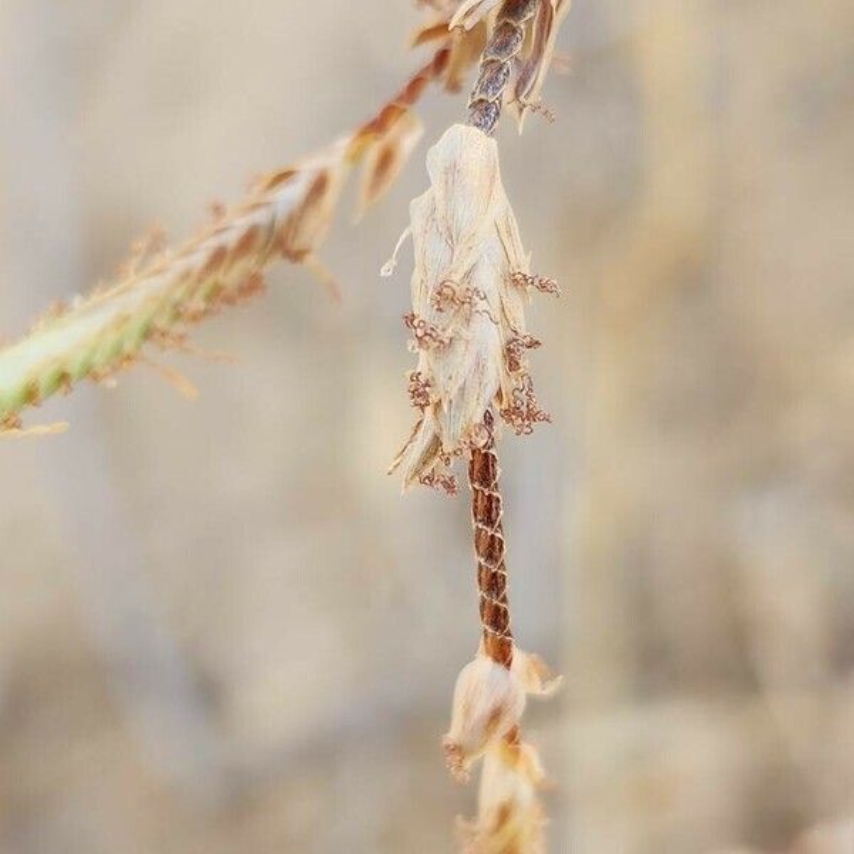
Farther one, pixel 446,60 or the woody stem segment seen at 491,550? pixel 446,60
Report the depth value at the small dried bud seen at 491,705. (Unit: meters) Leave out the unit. 0.108
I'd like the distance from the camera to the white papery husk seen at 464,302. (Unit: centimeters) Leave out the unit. 10.1
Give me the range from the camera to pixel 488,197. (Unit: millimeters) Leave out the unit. 103
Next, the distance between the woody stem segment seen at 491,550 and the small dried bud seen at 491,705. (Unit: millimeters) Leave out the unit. 11
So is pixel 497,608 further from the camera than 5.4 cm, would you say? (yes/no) yes
